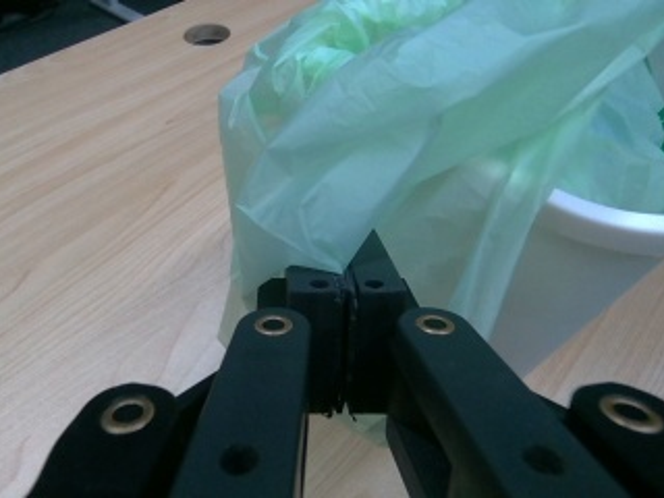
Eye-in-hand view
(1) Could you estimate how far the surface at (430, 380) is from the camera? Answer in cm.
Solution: 6.5 centimetres
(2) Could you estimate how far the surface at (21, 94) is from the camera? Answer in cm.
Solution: 37.8 centimetres
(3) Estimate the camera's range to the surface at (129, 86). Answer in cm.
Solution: 39.3 centimetres
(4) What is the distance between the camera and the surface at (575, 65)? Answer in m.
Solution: 0.101 metres
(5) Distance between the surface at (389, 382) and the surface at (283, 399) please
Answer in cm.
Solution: 3.4 centimetres
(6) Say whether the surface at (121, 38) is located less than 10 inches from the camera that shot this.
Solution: no
